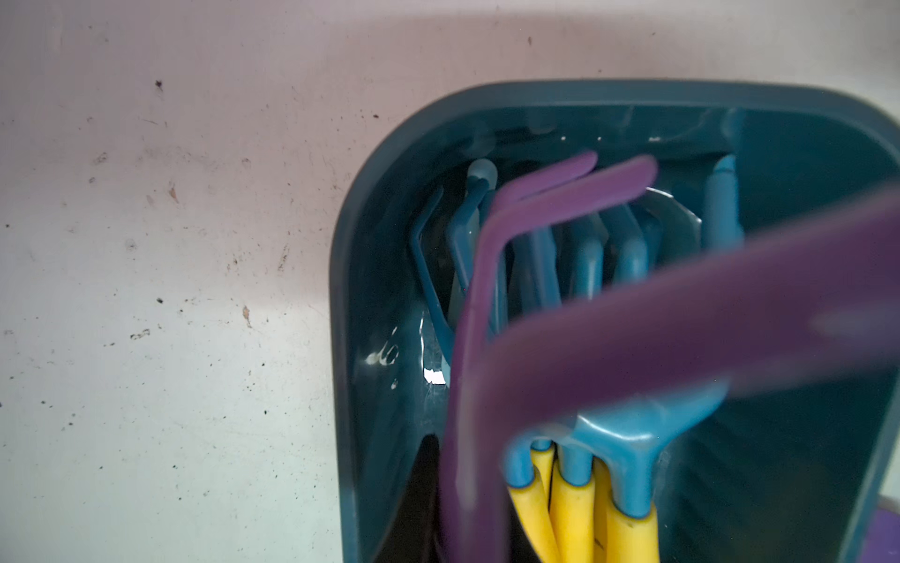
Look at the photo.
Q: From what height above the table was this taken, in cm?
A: The camera is at 14.8 cm.
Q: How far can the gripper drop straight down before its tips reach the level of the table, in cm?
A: I'd estimate 6.6 cm.
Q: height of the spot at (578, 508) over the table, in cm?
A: Its height is 3.8 cm.
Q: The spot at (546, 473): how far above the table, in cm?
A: It's 3.1 cm up.
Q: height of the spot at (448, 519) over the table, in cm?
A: It's 9.2 cm up.
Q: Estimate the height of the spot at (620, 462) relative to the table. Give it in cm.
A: Its height is 4.4 cm.
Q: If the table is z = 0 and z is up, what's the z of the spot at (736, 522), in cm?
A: It's 3.1 cm up.
